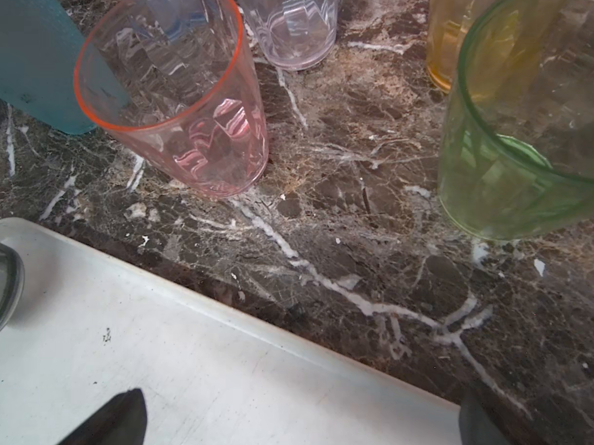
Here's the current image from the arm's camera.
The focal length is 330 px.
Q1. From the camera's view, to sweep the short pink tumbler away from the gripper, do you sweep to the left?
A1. Yes

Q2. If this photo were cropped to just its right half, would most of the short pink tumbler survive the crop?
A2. No

